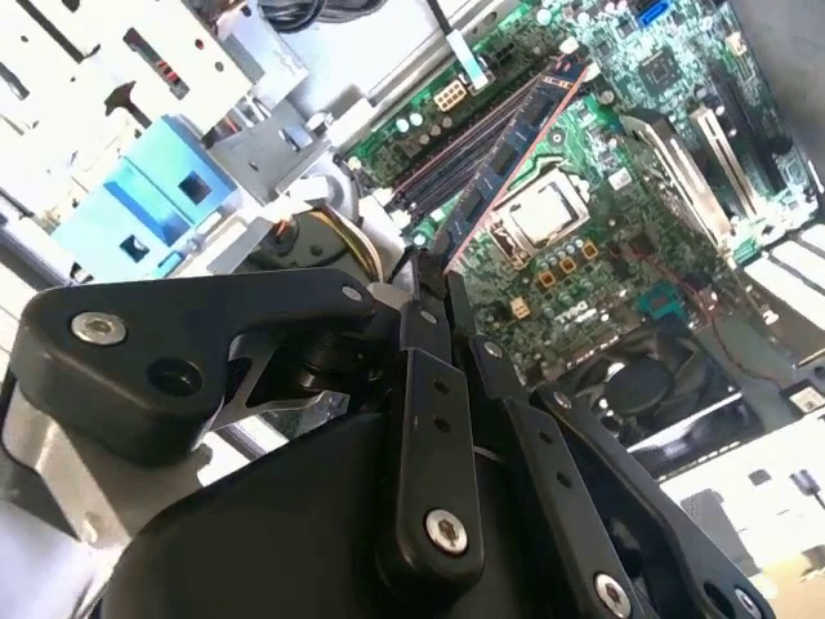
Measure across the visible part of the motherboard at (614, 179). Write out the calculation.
Actual size ≈ 24.8 cm
Opposite edges: (494, 29), (717, 307)
Size in the image = √((717 - 494)² + (307 - 29)²) = 356 px
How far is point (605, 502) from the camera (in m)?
0.098
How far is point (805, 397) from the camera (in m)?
0.265
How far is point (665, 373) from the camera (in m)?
0.312
